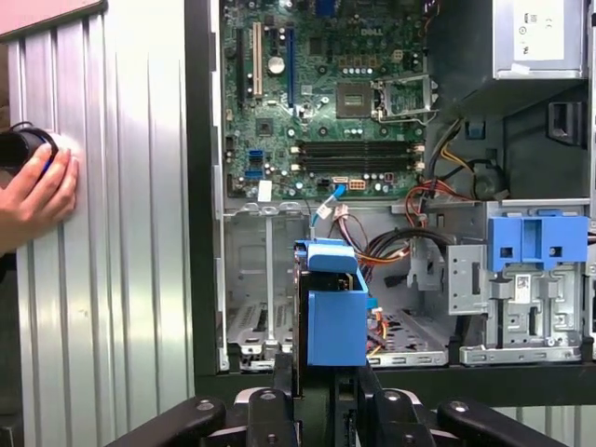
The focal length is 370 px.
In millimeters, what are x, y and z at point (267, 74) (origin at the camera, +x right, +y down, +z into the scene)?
(-37, -188, 446)

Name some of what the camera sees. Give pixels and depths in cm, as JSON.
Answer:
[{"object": "disk", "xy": [334, 312], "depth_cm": 12.4}]

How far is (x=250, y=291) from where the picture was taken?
470mm

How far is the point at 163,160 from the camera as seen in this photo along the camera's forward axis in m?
0.467

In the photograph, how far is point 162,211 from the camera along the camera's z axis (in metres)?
0.469

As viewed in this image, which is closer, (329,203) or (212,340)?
(212,340)

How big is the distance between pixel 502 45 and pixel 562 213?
15.4cm

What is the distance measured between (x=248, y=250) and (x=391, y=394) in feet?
1.217

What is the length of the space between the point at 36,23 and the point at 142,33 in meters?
0.128

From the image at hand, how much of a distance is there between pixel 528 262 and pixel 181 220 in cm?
38.2

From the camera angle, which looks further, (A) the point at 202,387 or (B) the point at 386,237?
(B) the point at 386,237

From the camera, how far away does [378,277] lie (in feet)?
1.564

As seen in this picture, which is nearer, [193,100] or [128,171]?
[193,100]

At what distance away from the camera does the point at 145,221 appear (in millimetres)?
469

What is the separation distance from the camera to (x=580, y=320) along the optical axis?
12.56 inches

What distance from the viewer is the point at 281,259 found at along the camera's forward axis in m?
0.457

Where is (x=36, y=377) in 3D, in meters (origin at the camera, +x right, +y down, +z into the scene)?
(-0.337, 0.192, 0.469)

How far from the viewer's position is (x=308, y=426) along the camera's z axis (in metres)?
0.129
